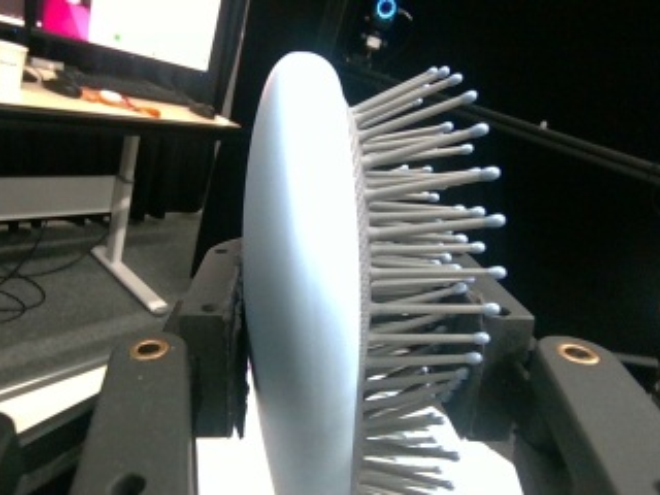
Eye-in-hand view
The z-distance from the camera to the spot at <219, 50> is 5 feet.
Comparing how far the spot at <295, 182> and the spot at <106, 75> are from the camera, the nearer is the spot at <295, 182>.
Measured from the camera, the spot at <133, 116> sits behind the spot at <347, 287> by 3 feet.
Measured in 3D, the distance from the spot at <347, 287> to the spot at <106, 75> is 5 feet.
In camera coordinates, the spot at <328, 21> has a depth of 4 feet.
